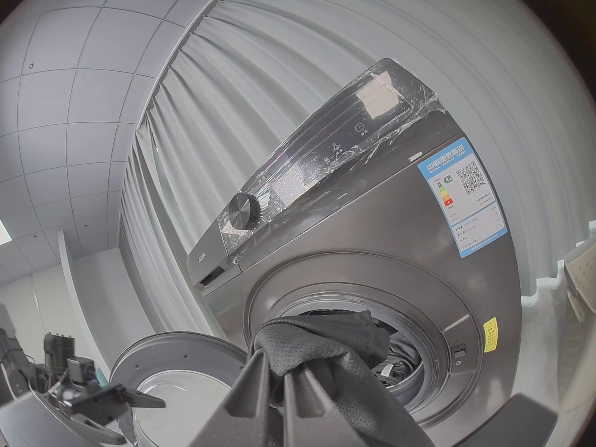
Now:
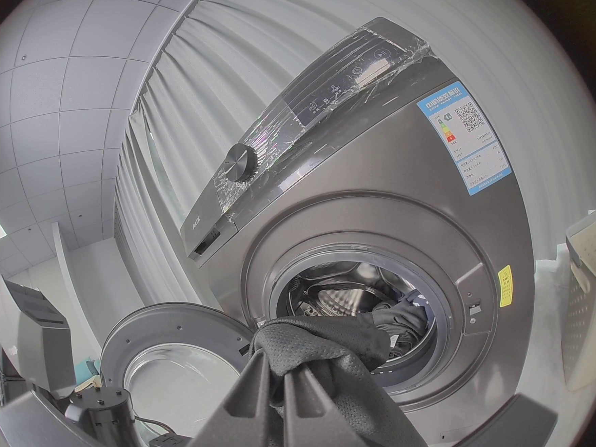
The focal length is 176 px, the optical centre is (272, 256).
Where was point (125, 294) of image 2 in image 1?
[128, 305]
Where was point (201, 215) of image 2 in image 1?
[206, 252]
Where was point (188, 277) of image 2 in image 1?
[192, 295]
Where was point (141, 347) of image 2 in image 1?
[150, 372]
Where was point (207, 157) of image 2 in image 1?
[212, 179]
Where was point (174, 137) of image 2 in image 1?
[181, 156]
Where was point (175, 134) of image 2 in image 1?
[182, 154]
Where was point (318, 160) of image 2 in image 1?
[317, 219]
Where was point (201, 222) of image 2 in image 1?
[207, 258]
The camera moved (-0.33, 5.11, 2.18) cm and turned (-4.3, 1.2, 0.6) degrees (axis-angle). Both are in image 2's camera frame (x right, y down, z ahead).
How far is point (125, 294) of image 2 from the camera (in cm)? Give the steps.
Match in image 1: (128, 305)
Lens distortion: too large to triangulate
Estimated depth ≈ 317.6 cm
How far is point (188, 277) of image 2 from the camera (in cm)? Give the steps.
Match in image 1: (192, 295)
Lens distortion: too large to triangulate
Estimated depth ≈ 127.3 cm
